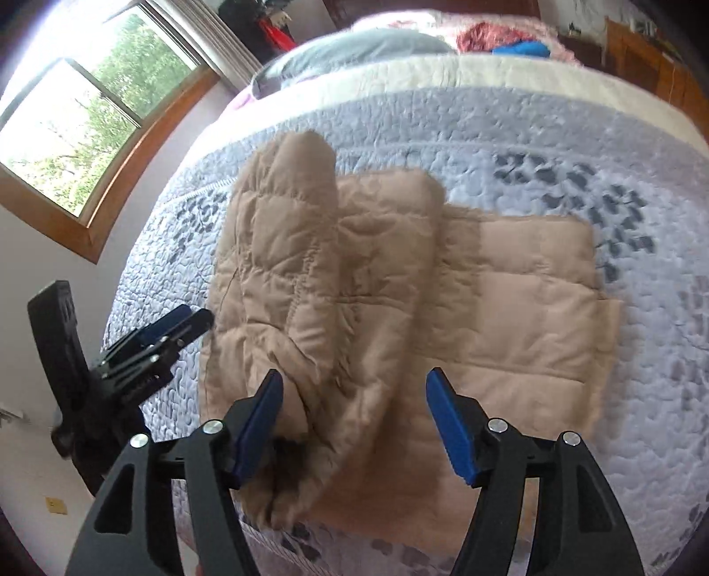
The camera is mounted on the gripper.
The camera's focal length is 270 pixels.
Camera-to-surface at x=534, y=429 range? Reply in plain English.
Somewhere near 137 mm.

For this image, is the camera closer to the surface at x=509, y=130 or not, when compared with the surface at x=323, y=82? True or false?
true

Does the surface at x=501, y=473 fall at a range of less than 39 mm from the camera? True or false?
false

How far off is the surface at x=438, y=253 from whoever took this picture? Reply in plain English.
Looks like 206 mm.

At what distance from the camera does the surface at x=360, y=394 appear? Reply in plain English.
Looks like 156 mm.

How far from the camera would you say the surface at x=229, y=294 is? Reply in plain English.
Its depth is about 200 mm.

